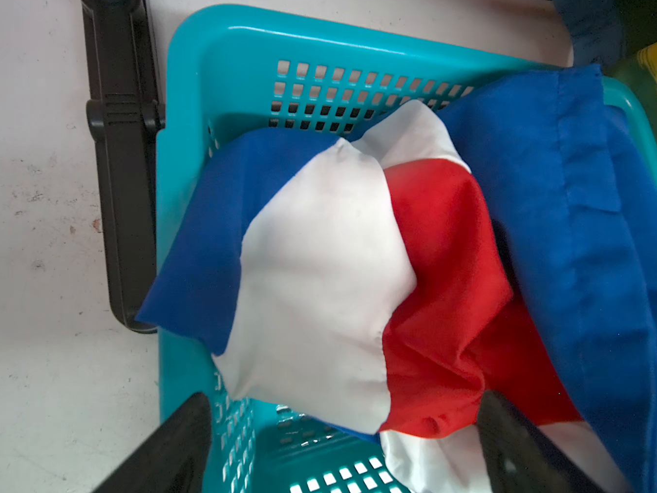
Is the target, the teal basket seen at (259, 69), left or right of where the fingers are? left
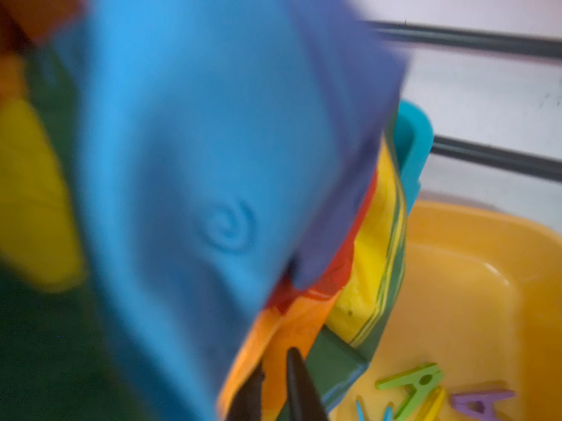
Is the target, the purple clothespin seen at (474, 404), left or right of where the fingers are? right
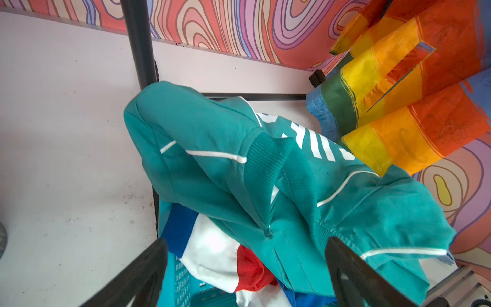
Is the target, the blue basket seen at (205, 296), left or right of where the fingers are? left
